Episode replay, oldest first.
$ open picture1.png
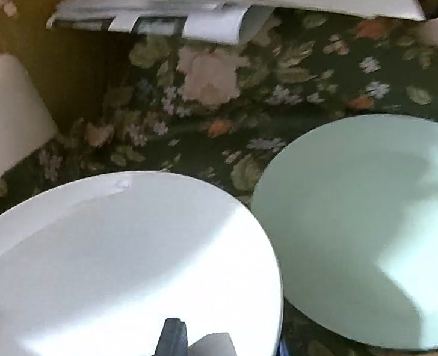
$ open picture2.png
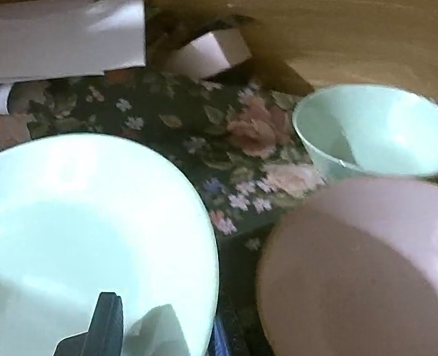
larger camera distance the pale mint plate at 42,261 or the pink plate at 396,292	the pink plate
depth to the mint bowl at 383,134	347 mm
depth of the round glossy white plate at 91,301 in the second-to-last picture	138 mm
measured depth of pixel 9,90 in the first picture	243 mm
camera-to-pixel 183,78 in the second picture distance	323 mm
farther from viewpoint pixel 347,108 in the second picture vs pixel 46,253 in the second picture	pixel 347,108 in the second picture
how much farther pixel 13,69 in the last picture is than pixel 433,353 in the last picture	79 mm
